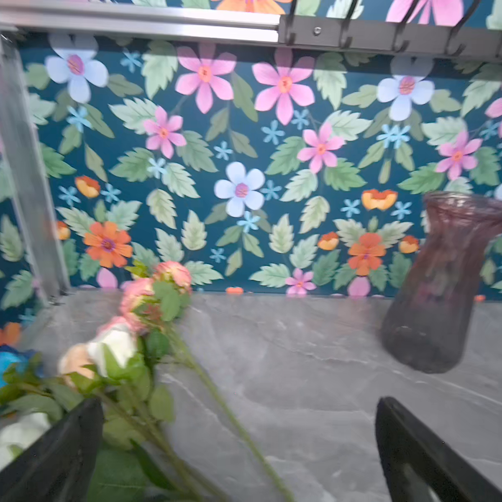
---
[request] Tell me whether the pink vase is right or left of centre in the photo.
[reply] Right
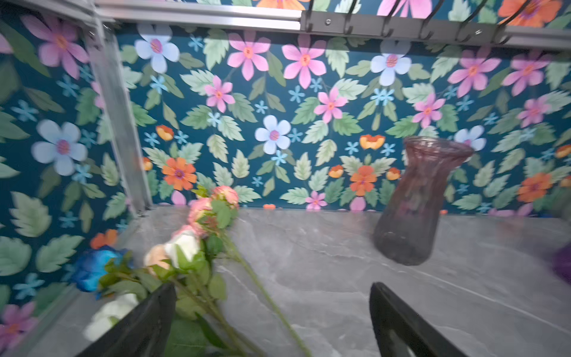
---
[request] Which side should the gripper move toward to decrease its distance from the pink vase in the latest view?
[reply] Right
